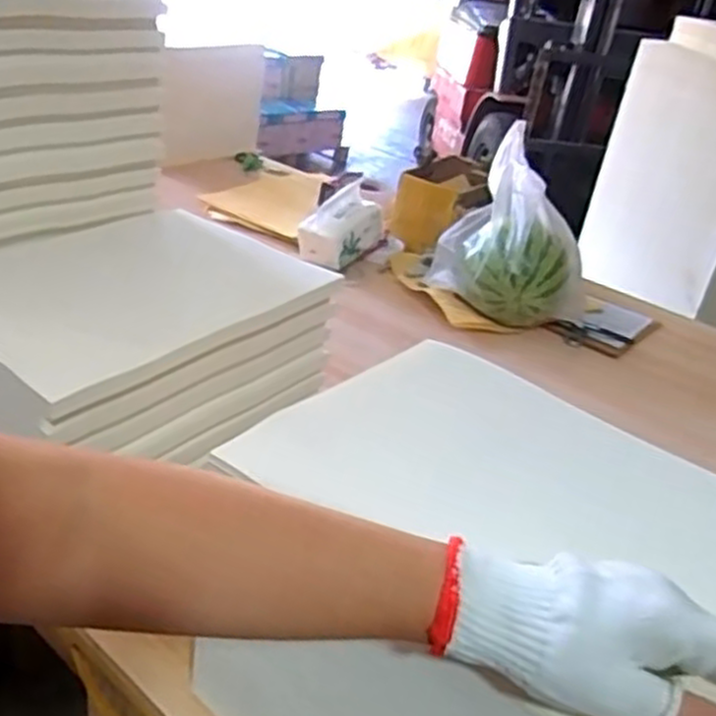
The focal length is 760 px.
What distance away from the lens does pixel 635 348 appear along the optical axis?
133.9cm

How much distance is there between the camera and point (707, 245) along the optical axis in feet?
7.067

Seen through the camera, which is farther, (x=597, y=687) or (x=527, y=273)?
(x=527, y=273)

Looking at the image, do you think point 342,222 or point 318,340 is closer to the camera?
point 318,340

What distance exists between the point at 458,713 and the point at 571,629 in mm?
109

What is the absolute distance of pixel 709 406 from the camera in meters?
1.191

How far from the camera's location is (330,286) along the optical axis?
2.648ft

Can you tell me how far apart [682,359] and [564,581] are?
3.463 ft

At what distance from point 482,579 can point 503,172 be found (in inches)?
41.90

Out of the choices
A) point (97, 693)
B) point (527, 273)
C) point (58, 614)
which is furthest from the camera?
point (527, 273)

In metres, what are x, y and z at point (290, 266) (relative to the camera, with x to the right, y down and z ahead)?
(-0.076, -0.103, 0.831)

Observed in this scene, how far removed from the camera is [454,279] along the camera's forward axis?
4.139ft

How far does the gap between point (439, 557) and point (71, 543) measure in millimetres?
172

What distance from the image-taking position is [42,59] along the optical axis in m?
0.762

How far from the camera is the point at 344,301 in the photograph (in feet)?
4.272

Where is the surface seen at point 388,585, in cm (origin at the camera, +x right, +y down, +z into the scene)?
(1.3, 10.6, 35.7)

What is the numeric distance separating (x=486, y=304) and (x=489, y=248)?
0.091 meters

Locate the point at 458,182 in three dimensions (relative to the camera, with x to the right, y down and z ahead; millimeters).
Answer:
(205, -367, 1583)

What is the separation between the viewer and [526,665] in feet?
1.151

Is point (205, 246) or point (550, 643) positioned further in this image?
point (205, 246)

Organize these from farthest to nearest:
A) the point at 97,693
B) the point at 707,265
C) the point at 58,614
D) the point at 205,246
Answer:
the point at 707,265 > the point at 205,246 > the point at 97,693 > the point at 58,614

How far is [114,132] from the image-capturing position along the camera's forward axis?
867 mm

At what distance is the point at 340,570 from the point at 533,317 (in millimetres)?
945
